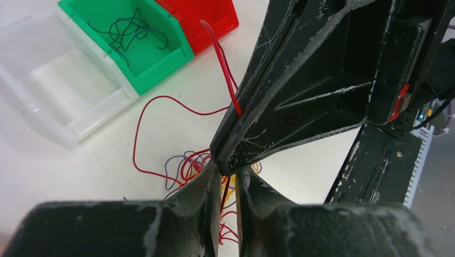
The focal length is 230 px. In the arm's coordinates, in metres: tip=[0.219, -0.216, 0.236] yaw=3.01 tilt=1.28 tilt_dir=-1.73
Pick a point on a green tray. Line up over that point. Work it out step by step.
Green tray: at (154, 66)
Going straight down, the gripper lands at: (228, 158)
Offset right in the image ≈ -0.102 m
Offset up in the image ≈ 0.198 m
Image right, in the arm's axes = (cos(yaw), sin(yaw)) = (cos(3.01), sin(3.01)) = (-0.991, 0.131)
Image up, in the arm's axes = (-sin(yaw), cos(yaw)) = (-0.131, -0.991)
Move = offset right × image right + offset up × image up = -0.102 × (-0.991, 0.131) + 0.198 × (-0.131, -0.991) = (0.075, -0.210) m
New position = tip + move = (0.219, -0.216) + (0.075, -0.210) = (0.294, -0.426) m
Length of the move = √(0.075² + (-0.210)²) = 0.223 m
Lined up already (within 0.02 m)? 0.223 ≥ 0.02, so no
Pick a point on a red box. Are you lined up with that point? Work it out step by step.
Red box: at (196, 13)
Going straight down, the gripper lands at: (228, 158)
Offset right in the image ≈ -0.044 m
Offset up in the image ≈ 0.376 m
Image right, in the arm's axes = (cos(yaw), sin(yaw)) = (cos(3.01), sin(3.01)) = (-0.991, 0.131)
Image up, in the arm's axes = (-sin(yaw), cos(yaw)) = (-0.131, -0.991)
Move = offset right × image right + offset up × image up = -0.044 × (-0.991, 0.131) + 0.376 × (-0.131, -0.991) = (-0.006, -0.378) m
New position = tip + move = (0.219, -0.216) + (-0.006, -0.378) = (0.213, -0.594) m
Length of the move = √((-0.006)² + (-0.378)²) = 0.378 m
Lined up (within 0.02 m)? 0.378 ≥ 0.02, so no
